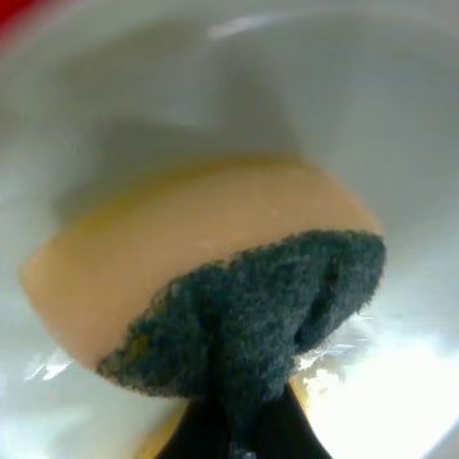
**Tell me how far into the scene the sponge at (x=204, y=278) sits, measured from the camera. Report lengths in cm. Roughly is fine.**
Somewhere near 8 cm.

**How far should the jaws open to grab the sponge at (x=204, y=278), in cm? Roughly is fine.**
The sponge at (x=204, y=278): about 5 cm.

